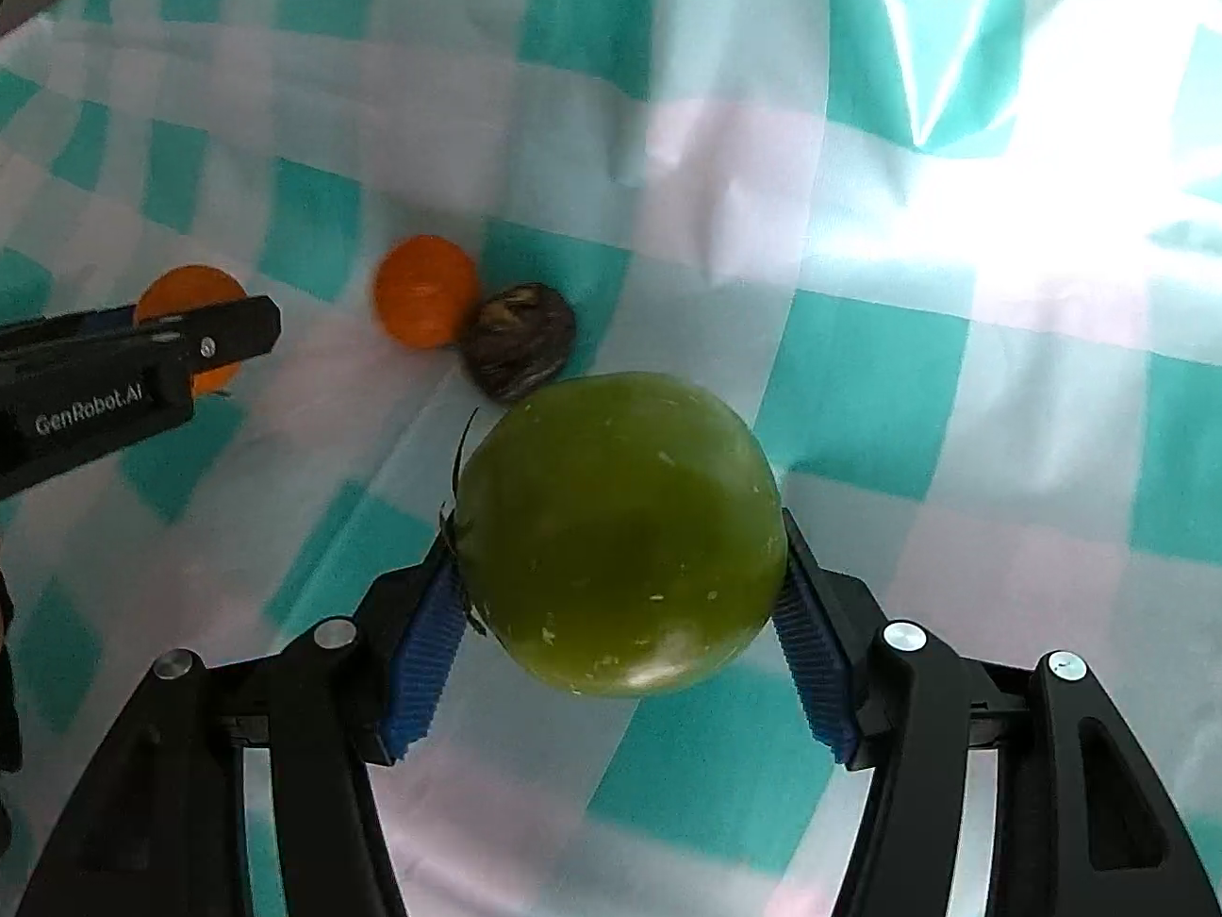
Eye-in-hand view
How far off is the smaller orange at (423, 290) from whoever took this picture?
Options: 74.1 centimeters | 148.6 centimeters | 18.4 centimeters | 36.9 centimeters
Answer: 18.4 centimeters
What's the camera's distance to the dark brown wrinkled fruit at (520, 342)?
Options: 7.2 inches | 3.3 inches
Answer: 7.2 inches
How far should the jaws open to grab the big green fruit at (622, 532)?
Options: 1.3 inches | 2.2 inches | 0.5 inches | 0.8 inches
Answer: 2.2 inches
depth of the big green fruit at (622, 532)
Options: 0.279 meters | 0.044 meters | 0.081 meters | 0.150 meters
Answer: 0.081 meters
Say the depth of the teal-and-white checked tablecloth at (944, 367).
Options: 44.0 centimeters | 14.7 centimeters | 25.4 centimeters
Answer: 14.7 centimeters
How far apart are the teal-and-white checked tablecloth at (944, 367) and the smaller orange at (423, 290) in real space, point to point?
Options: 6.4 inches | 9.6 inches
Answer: 6.4 inches
